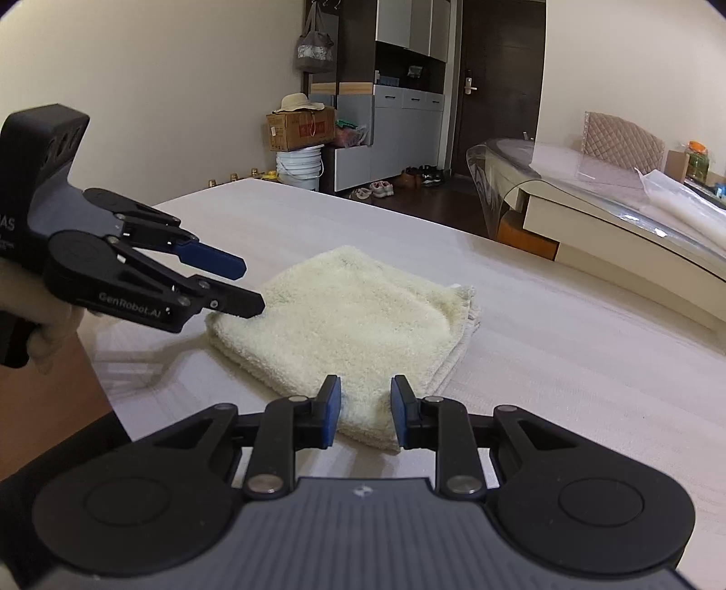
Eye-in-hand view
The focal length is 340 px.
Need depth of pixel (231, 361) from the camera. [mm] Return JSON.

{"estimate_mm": 193}

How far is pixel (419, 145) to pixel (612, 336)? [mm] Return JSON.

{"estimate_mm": 2999}

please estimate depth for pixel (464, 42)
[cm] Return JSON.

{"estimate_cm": 248.3}

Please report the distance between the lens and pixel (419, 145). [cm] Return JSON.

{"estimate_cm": 280.6}

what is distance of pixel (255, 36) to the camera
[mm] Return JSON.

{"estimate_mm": 1475}

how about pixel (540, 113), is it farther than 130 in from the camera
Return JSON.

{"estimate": false}

